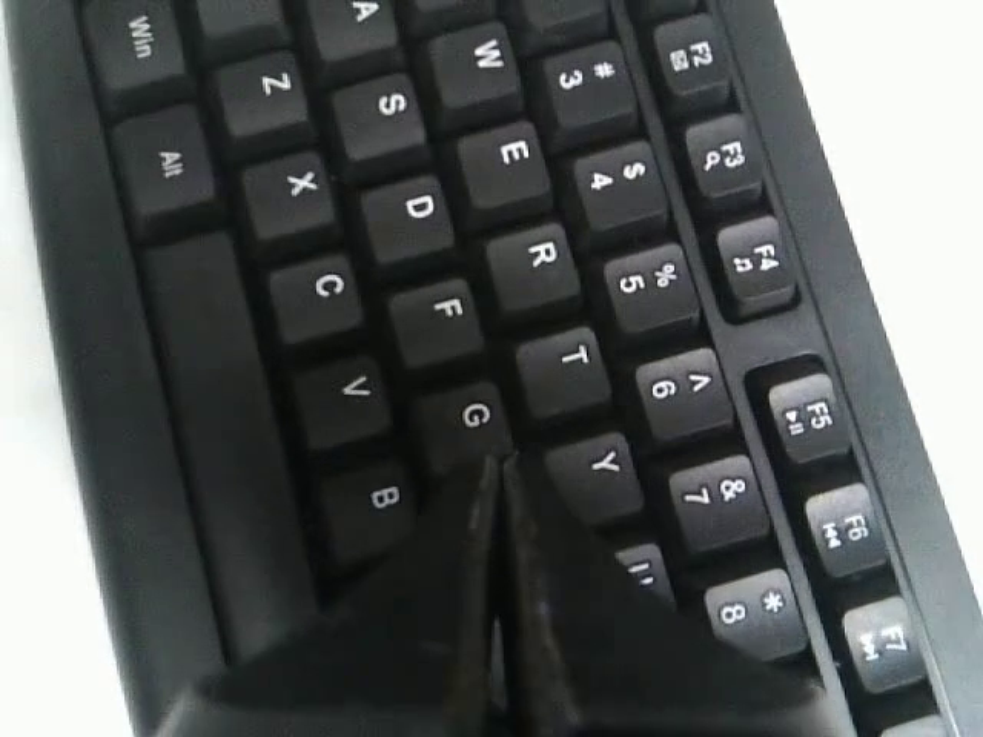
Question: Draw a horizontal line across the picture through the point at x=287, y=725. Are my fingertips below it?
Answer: no

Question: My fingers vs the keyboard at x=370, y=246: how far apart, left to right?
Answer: left 0.9 in

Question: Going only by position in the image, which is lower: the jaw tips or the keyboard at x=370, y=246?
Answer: the jaw tips

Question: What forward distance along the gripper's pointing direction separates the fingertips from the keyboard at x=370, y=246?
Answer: 1.1 in

